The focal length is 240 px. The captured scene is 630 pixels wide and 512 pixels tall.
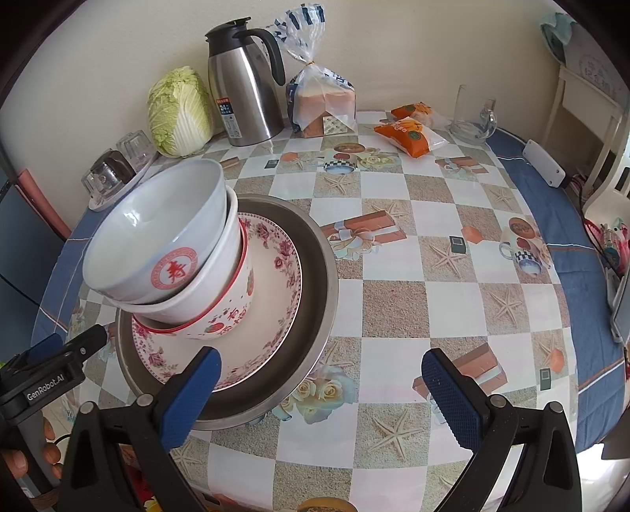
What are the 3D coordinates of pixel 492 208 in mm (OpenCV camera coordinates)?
(255, -102, 278)

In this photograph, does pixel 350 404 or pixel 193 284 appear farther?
pixel 350 404

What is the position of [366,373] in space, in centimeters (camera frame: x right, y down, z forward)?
(4.2, 8.5, 20.1)

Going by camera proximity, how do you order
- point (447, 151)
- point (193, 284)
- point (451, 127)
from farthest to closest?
point (451, 127), point (447, 151), point (193, 284)

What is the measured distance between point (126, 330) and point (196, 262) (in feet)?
0.52

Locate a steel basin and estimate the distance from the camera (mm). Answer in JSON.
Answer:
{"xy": [315, 251], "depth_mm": 201}

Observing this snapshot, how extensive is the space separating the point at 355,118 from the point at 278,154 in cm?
16.3

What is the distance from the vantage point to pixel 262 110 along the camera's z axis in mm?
378

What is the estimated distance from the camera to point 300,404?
0.19 metres

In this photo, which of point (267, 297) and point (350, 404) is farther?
point (267, 297)

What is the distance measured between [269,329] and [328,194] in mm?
206

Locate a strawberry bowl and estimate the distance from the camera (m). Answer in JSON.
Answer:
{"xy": [232, 311], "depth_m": 0.167}

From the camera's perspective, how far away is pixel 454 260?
24.6 cm

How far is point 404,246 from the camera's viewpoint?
10.38 inches

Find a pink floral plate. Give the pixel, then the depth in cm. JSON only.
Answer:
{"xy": [275, 283], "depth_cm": 22.0}

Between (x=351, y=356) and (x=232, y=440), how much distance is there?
0.462ft

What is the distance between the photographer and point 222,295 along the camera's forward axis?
0.466 ft

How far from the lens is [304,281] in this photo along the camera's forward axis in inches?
7.52

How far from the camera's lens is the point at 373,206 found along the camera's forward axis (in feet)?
0.98

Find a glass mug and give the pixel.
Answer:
[472, 117]

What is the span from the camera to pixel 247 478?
0.16 metres

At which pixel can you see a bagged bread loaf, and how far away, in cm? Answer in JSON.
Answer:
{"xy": [323, 102], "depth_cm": 32.9}

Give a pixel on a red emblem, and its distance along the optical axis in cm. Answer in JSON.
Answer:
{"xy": [175, 268], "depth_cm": 10.2}
